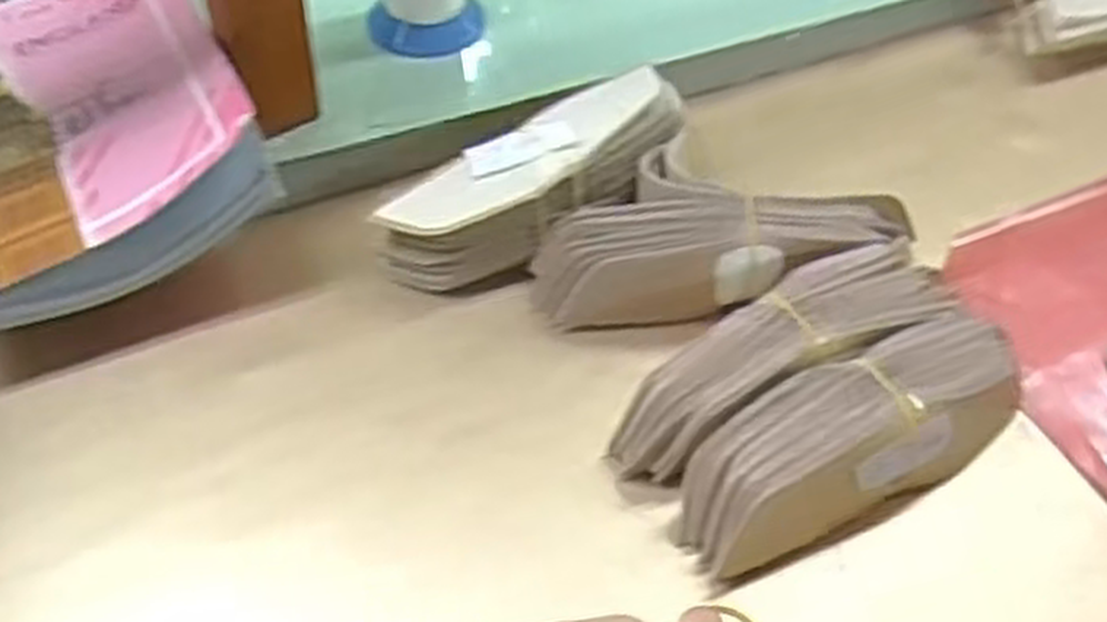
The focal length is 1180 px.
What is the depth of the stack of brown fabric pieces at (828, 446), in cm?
52.1
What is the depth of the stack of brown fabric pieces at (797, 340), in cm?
54.7
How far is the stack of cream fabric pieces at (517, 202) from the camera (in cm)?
61.1
